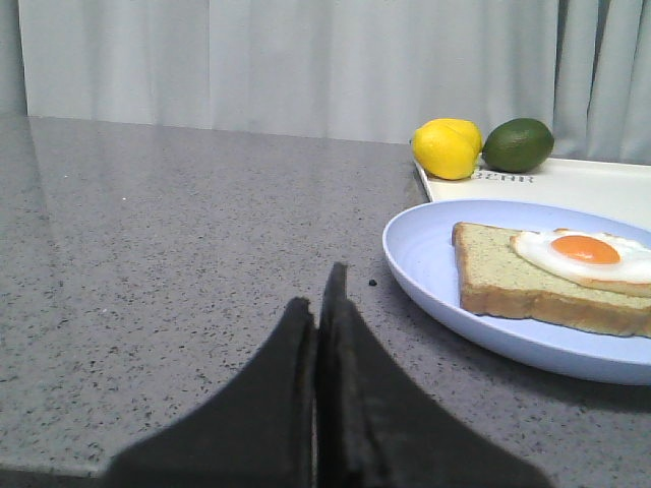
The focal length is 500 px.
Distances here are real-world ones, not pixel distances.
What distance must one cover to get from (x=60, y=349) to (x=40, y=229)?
0.581 feet

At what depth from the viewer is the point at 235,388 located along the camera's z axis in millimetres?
78

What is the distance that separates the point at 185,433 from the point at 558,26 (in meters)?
0.784

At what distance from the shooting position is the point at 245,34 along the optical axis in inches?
28.64

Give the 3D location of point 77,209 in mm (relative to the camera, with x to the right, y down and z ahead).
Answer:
(-218, -10, 440)

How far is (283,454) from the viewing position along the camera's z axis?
0.191ft

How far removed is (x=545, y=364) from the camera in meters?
0.243

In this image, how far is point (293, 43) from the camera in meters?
0.731

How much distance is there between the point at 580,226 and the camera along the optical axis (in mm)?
409

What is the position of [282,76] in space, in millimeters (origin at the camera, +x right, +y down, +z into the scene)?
(-66, -217, 749)

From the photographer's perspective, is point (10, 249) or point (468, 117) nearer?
point (10, 249)

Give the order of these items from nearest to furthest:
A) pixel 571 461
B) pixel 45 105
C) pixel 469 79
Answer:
pixel 571 461 → pixel 469 79 → pixel 45 105

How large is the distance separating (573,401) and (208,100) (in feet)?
2.175

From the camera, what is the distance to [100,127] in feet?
2.459

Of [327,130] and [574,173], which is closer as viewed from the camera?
[574,173]

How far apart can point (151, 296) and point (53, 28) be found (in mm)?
617

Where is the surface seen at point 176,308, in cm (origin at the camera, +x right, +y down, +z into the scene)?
(-9.0, 5.2, 30.0)

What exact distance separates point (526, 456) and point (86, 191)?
17.27 inches

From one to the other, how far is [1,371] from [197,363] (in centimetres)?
9.1

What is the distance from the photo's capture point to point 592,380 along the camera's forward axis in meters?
0.243

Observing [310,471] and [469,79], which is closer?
[310,471]

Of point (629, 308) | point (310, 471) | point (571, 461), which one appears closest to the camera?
point (310, 471)

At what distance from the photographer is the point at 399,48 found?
28.67 inches
